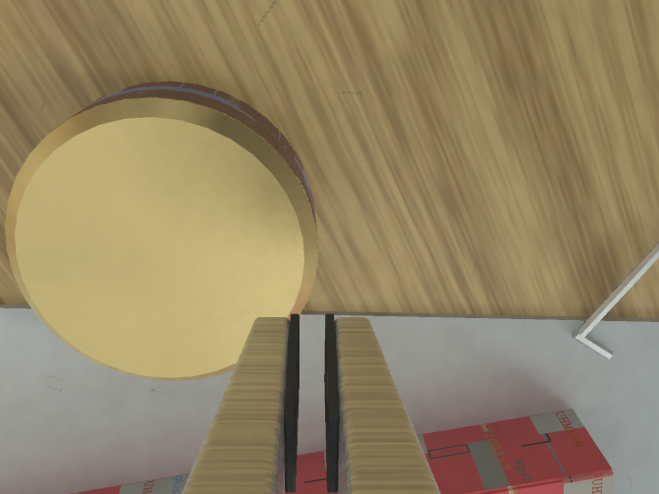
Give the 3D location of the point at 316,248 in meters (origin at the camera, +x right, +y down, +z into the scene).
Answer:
(-0.004, 0.001, 0.177)

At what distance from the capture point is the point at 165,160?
161mm

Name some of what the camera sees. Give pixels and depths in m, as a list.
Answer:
- hex key (615, 299): 0.223 m
- can (162, 230): 0.168 m

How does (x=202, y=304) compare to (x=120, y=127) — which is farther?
(x=202, y=304)

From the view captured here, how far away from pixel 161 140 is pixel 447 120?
0.090 metres

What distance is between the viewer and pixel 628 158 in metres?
0.209

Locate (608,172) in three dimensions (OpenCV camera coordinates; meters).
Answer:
(0.092, -0.025, 0.210)

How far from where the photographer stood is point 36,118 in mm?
192

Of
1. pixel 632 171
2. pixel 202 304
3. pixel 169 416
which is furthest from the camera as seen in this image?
pixel 169 416

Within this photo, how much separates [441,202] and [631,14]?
79 mm

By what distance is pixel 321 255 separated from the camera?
21.6cm

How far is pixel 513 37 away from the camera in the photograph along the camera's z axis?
19.1cm

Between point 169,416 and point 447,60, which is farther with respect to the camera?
point 169,416

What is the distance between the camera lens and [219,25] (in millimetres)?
185

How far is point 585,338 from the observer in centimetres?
22.8

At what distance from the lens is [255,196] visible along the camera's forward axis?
0.166m

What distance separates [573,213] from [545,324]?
4.2 centimetres

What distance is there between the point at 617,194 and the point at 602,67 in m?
0.043
